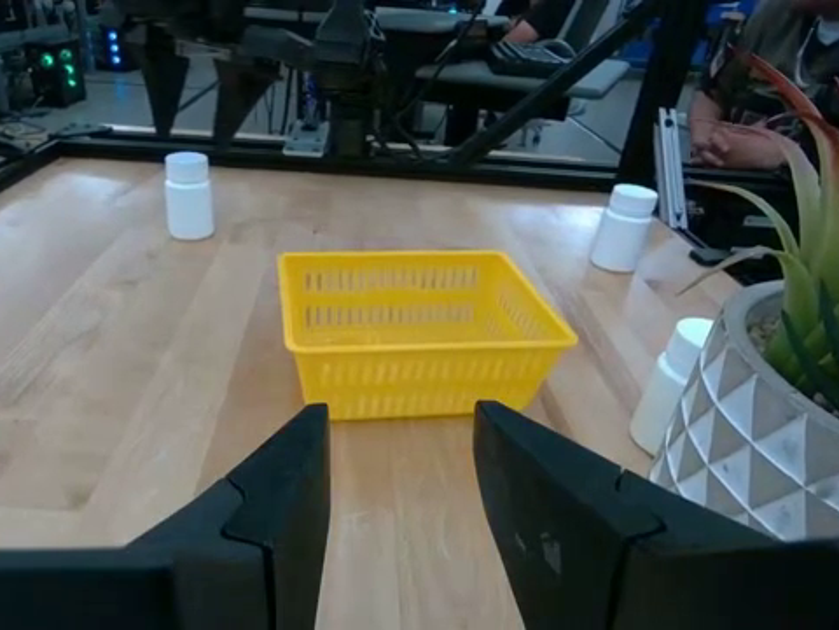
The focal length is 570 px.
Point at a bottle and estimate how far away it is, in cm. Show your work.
Position in the image: (187, 165)
Edges: (184, 152), (192, 239)
Size in the image = sqrt((192 - 184)^2 + (239 - 152)^2) = 87 px
Physical size: about 7.6 cm
Distance from the camera = focal length * physical size / size in the image = 570 * 7.6 / 87 = 49.8 cm
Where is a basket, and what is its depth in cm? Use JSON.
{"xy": [429, 350], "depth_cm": 28.9}
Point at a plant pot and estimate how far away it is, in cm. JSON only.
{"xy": [762, 457], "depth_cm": 15.5}
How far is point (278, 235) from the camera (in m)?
0.541
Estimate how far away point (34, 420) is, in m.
0.305
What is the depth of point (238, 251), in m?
0.504
